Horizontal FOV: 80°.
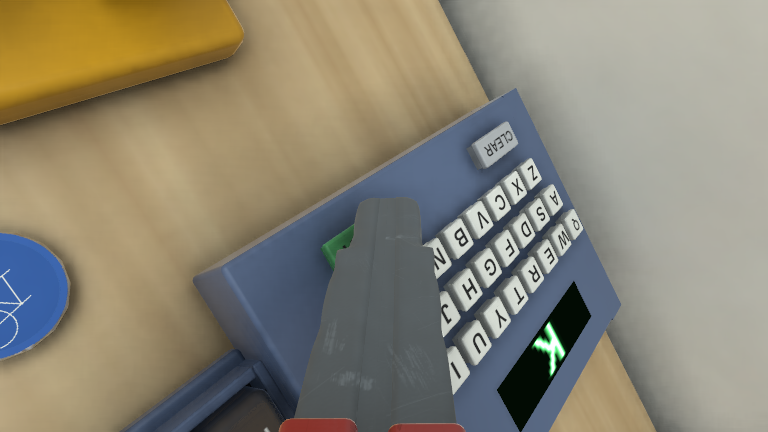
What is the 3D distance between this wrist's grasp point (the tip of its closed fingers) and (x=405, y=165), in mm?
40

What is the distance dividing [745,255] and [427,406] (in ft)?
0.937

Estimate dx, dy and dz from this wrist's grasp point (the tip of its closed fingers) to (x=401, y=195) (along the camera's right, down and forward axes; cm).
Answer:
(0.5, -1.0, 2.7)

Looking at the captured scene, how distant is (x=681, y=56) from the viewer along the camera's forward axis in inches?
9.78

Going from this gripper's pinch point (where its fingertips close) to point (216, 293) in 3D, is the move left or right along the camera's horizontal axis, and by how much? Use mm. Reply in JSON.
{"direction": "left", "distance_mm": 59}

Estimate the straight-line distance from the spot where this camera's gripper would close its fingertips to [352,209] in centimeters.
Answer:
1.8

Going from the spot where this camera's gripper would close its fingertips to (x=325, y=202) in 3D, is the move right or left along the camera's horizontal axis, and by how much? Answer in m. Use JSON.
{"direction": "left", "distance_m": 0.024}

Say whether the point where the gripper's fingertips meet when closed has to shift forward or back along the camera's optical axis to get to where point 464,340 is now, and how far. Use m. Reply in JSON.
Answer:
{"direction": "forward", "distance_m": 0.022}

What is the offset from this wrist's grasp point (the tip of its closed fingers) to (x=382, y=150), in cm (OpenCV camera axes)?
(-0.3, -3.5, 7.3)

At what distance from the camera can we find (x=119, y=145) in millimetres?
165

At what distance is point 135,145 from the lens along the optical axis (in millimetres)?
169

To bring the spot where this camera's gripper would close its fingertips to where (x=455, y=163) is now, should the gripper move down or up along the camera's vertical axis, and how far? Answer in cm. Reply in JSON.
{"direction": "up", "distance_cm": 2.6}

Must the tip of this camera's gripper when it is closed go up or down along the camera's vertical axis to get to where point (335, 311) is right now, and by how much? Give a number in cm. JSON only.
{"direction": "down", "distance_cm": 2.1}

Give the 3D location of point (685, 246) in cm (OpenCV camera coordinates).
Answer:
(19.2, 1.9, 29.4)

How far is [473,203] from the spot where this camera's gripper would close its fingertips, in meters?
0.069

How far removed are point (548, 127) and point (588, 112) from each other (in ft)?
0.094

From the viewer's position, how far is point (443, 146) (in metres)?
0.218

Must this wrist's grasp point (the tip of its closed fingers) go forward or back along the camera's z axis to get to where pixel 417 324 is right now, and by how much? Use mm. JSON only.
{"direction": "back", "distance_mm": 70}

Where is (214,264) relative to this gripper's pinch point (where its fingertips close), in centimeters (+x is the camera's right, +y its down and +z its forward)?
(-6.5, 1.7, 0.4)

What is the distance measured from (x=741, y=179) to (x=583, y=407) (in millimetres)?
167
